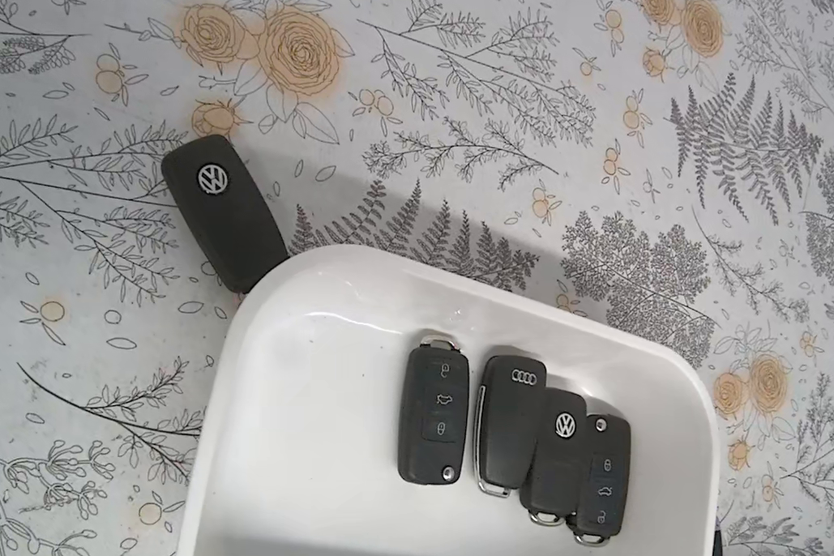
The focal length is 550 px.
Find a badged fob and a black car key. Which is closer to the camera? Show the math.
Badged fob: pixel (212, 187), depth ≈ 23.9 cm
Black car key: pixel (434, 403), depth ≈ 27.0 cm
Comparison: 23.9 < 27.0
Answer: badged fob
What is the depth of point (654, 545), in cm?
30.6
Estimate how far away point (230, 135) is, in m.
0.260
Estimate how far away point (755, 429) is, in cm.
38.3
